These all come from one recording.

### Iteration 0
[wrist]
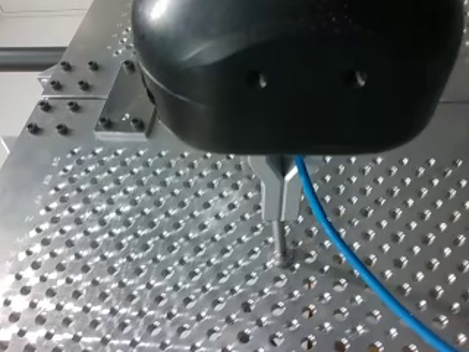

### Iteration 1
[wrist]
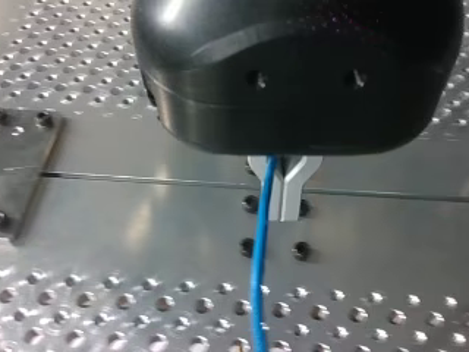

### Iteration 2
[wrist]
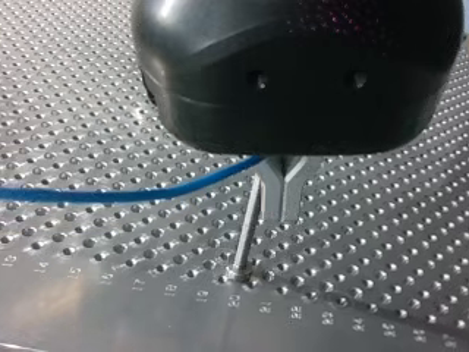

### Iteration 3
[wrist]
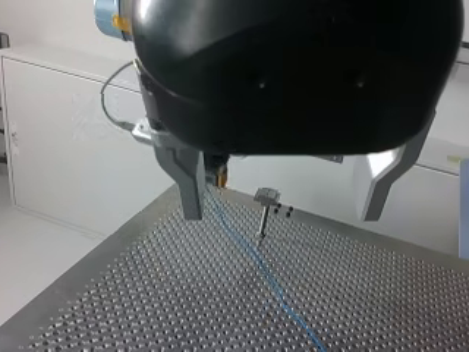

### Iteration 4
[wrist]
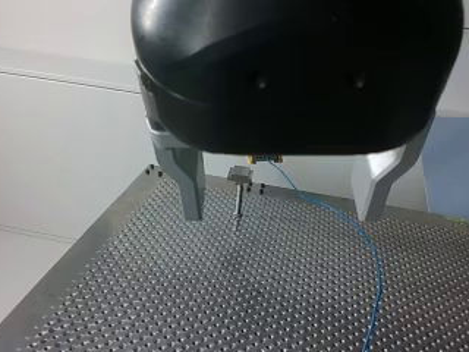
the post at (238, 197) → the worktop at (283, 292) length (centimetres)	24
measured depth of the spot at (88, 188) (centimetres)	172
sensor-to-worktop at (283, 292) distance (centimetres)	71
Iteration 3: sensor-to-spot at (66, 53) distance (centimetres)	184
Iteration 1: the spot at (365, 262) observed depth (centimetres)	25
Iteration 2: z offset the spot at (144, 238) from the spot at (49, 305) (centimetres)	5
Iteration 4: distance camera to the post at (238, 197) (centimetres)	89
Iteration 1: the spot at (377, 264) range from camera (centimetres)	25
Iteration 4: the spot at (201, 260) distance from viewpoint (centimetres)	77
